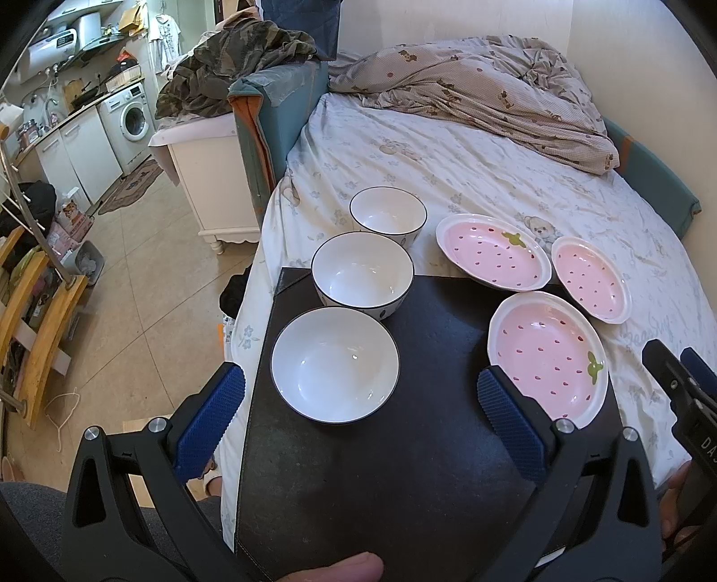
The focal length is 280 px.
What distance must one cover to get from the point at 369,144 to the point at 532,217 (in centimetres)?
41.9

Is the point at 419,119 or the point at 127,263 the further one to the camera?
the point at 127,263

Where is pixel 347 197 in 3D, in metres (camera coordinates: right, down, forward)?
(-0.025, -0.164, 0.484)

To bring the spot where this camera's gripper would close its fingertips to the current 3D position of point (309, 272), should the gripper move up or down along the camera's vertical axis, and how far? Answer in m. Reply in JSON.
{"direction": "up", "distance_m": 0.056}

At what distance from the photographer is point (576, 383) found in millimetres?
262

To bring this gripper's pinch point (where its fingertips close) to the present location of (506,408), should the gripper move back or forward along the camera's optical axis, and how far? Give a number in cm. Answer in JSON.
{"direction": "back", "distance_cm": 5.3}

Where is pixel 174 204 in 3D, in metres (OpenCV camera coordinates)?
(-1.066, -0.480, 1.274)

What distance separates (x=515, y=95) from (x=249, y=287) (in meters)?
1.10

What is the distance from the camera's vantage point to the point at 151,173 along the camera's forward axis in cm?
161.4

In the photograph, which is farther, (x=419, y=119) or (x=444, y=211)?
(x=419, y=119)

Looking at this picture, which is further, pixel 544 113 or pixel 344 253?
pixel 544 113

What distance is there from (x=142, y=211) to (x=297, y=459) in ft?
5.86

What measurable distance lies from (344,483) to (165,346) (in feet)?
2.81

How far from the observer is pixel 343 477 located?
0.709ft

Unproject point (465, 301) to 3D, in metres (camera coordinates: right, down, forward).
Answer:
(0.141, 0.018, 0.353)

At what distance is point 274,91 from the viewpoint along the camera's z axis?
14.85 inches

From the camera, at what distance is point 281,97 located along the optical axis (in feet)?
1.35

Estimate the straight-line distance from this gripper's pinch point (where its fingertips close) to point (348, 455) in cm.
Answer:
16.2

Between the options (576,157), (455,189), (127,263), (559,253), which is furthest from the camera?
(127,263)

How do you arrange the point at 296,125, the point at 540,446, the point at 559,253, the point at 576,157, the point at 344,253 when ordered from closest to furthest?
the point at 540,446, the point at 344,253, the point at 559,253, the point at 296,125, the point at 576,157

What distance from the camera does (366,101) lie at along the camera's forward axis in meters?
0.95

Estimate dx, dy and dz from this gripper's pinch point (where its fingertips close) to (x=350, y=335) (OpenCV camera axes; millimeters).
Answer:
(-10, 12, 143)

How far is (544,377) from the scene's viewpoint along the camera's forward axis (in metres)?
0.28

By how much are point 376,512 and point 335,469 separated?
0.06m

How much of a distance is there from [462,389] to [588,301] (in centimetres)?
29.8

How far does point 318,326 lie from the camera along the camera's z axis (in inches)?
10.57

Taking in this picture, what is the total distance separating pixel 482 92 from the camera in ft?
2.54
